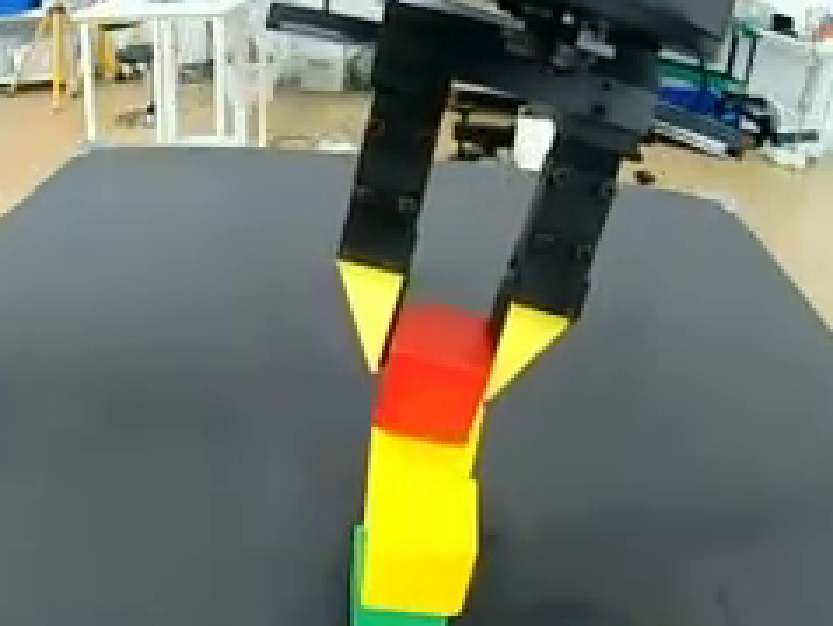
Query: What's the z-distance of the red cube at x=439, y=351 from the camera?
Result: I'd estimate 22 centimetres.
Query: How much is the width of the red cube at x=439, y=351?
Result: Best guess: 3 centimetres.
